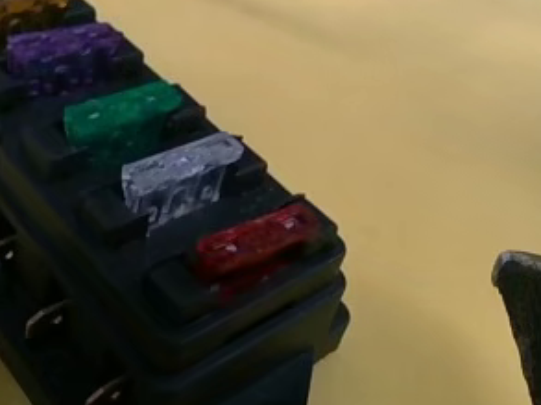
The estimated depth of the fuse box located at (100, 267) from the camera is 10 cm.
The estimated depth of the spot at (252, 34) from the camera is 21 cm.
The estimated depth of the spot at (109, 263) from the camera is 10 cm.
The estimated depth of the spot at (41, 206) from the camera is 10 cm.
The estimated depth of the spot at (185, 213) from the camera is 11 cm.
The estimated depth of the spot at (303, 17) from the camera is 23 cm.
